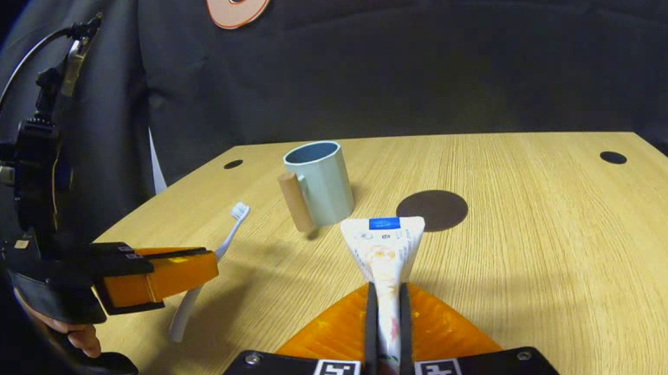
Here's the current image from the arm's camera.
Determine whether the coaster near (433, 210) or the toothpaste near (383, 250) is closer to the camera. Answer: Going with the toothpaste.
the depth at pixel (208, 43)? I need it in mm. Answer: Approximately 627 mm.
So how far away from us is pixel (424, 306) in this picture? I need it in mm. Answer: 111 mm.
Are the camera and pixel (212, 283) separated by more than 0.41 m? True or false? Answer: False
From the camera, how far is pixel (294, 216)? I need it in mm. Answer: Roughly 313 mm.
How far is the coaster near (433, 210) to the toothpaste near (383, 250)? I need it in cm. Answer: Close to 20.6 cm.
